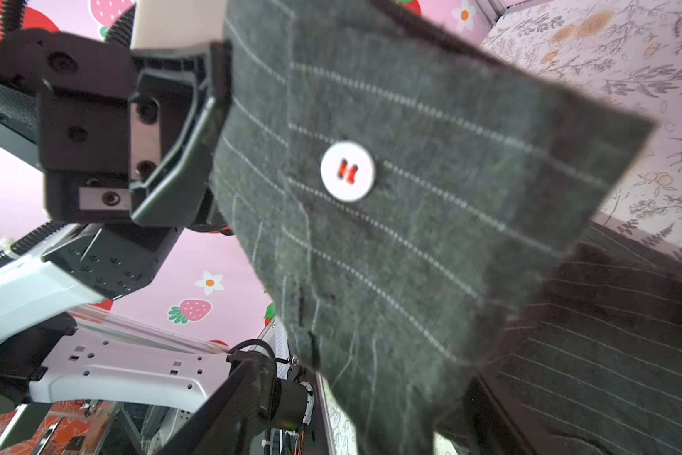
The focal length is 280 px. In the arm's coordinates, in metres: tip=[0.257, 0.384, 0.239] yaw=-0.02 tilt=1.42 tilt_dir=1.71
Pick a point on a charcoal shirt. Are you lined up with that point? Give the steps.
Charcoal shirt: pixel (635, 362)
Going straight down, the gripper lands: below the picture
Offset right in the picture ~ 0.062 m
Offset up in the picture ~ 0.048 m
Picture right, in the arm's axes = (cos(yaw), sin(yaw)) = (cos(-0.02), sin(-0.02)) = (1.000, -0.020)
Picture up, in the arm's axes = (-sin(yaw), cos(yaw)) = (0.020, 1.000)
Move = offset right * picture right + offset up * picture up = 0.062 * (1.000, -0.020) + 0.048 * (0.020, 1.000) = (0.063, 0.047) m
Goal = tip + move = (0.257, 0.384) + (0.063, 0.047) = (0.320, 0.431) m
Length of the move = sqrt(0.063**2 + 0.047**2) = 0.079 m
Lined up (within 0.02 m)? 0.079 >= 0.02, so no
